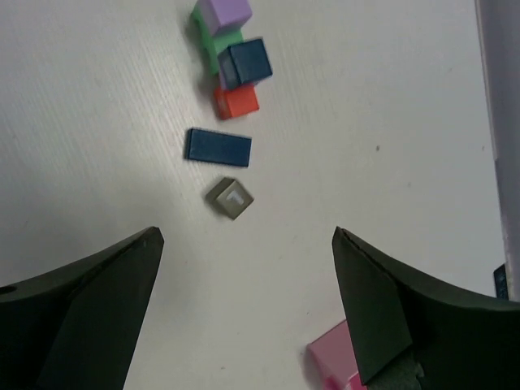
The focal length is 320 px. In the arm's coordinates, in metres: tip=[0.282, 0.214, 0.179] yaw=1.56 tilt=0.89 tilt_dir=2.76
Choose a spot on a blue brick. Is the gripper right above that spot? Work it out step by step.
Blue brick: at (208, 146)
Going straight down, the gripper lands at: (182, 203)
Gap right in the picture ≈ 0.022 m
Gap up in the picture ≈ 0.053 m
Picture right, in the arm's axes = (cos(yaw), sin(yaw)) = (cos(1.56), sin(1.56)) = (0.011, 1.000)
Picture up, in the arm's axes = (-sin(yaw), cos(yaw)) = (-1.000, 0.011)
Move = gap right · picture right + gap up · picture up = 0.022 · (0.011, 1.000) + 0.053 · (-1.000, 0.011) = (-0.053, 0.023) m
Target = tip + move = (0.282, 0.214) + (-0.053, 0.023) = (0.229, 0.237) m
Length of the move = √((-0.053)² + 0.023²) = 0.058 m
Lined up (within 0.02 m)? 0.058 ≥ 0.02, so no
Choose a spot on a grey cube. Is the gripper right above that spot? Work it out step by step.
Grey cube: at (228, 197)
Going straight down, the gripper lands at: (182, 203)
Gap right in the picture ≈ 0.038 m
Gap up in the picture ≈ 0.007 m
Picture right, in the arm's axes = (cos(yaw), sin(yaw)) = (cos(1.56), sin(1.56)) = (0.011, 1.000)
Picture up, in the arm's axes = (-sin(yaw), cos(yaw)) = (-1.000, 0.011)
Move = gap right · picture right + gap up · picture up = 0.038 · (0.011, 1.000) + 0.007 · (-1.000, 0.011) = (-0.007, 0.038) m
Target = tip + move = (0.282, 0.214) + (-0.007, 0.038) = (0.275, 0.252) m
Length of the move = √((-0.007)² + 0.038²) = 0.039 m
Lined up (within 0.02 m)? 0.039 ≥ 0.02, so no
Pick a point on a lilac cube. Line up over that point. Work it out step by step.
Lilac cube: at (224, 16)
Going straight down, the gripper lands at: (182, 203)
Gap right in the picture ≈ 0.022 m
Gap up in the picture ≈ 0.148 m
Picture right, in the arm's axes = (cos(yaw), sin(yaw)) = (cos(1.56), sin(1.56)) = (0.011, 1.000)
Picture up, in the arm's axes = (-sin(yaw), cos(yaw)) = (-1.000, 0.011)
Move = gap right · picture right + gap up · picture up = 0.022 · (0.011, 1.000) + 0.148 · (-1.000, 0.011) = (-0.148, 0.024) m
Target = tip + move = (0.282, 0.214) + (-0.148, 0.024) = (0.134, 0.238) m
Length of the move = √((-0.148)² + 0.024²) = 0.150 m
Lined up before the move (within 0.02 m)? 0.150 ≥ 0.02, so no
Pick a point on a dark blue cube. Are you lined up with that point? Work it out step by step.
Dark blue cube: at (244, 61)
Going straight down, the gripper lands at: (182, 203)
Gap right in the picture ≈ 0.034 m
Gap up in the picture ≈ 0.112 m
Picture right, in the arm's axes = (cos(yaw), sin(yaw)) = (cos(1.56), sin(1.56)) = (0.011, 1.000)
Picture up, in the arm's axes = (-sin(yaw), cos(yaw)) = (-1.000, 0.011)
Move = gap right · picture right + gap up · picture up = 0.034 · (0.011, 1.000) + 0.112 · (-1.000, 0.011) = (-0.112, 0.035) m
Target = tip + move = (0.282, 0.214) + (-0.112, 0.035) = (0.170, 0.249) m
Length of the move = √((-0.112)² + 0.035²) = 0.117 m
Lined up (within 0.02 m)? 0.117 ≥ 0.02, so no
